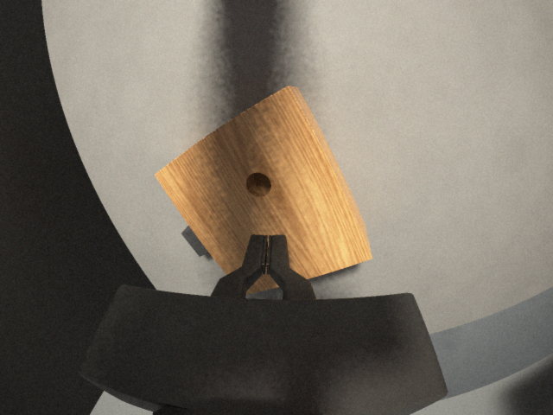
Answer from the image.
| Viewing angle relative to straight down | 30° |
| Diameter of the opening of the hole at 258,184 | 0.7 inches |
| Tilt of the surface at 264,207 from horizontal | 0° |
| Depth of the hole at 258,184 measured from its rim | 0.9 inches |
